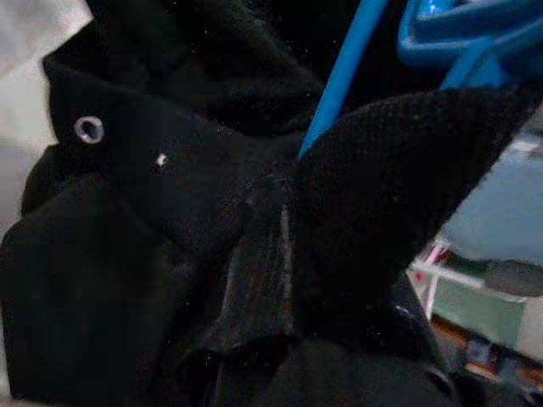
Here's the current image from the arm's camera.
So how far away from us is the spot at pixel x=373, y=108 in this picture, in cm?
Roughly 5.2cm
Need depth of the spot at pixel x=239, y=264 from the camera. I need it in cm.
Roughly 5.7cm
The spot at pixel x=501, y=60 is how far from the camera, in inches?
Roughly 2.4in
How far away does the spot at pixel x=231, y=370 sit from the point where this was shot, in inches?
Roughly 2.3in
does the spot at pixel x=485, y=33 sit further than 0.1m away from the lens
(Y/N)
N
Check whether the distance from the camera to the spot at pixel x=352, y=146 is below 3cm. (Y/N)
N
